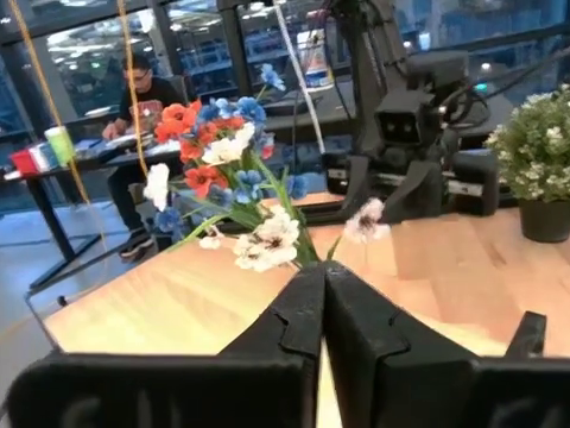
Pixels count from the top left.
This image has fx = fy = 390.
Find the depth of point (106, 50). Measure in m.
about 3.35 meters
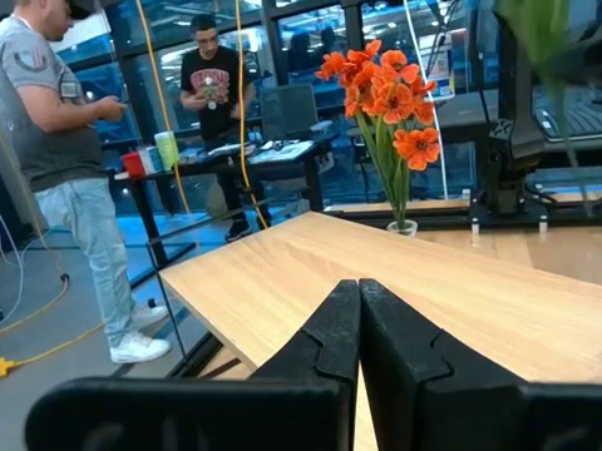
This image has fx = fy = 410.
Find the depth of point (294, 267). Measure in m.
about 0.37 meters
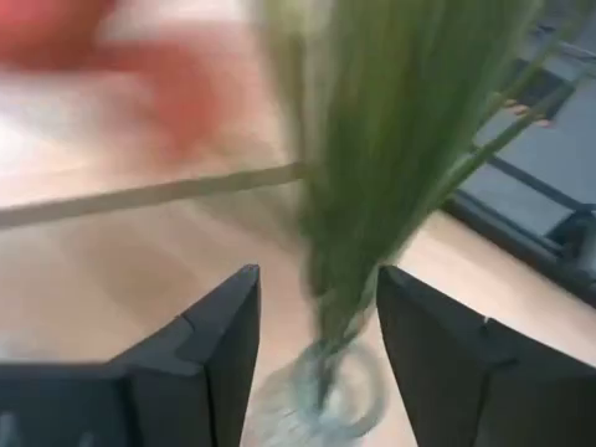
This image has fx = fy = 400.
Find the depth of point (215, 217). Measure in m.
about 0.33 meters
